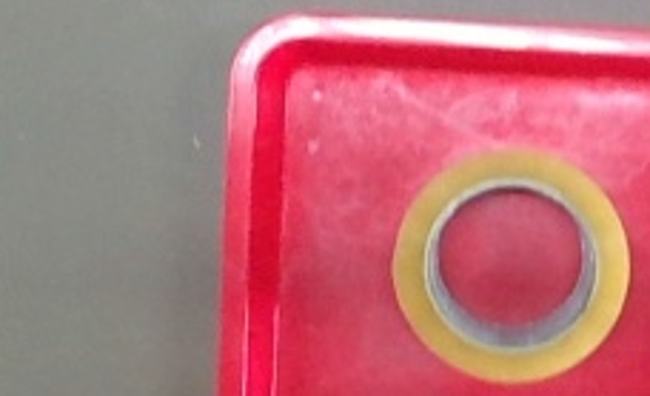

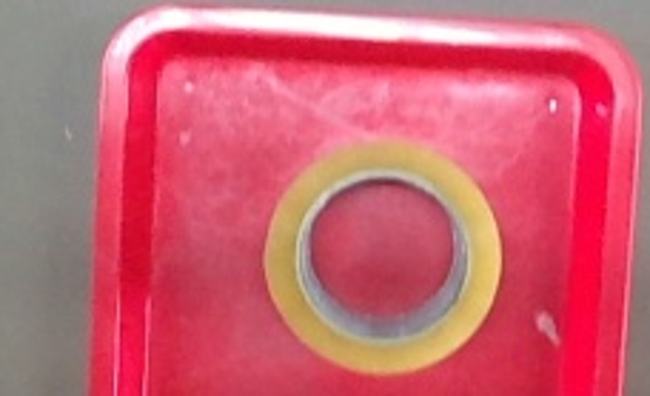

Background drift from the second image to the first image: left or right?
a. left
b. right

b

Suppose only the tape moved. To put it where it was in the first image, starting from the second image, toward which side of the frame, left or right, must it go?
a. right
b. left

a

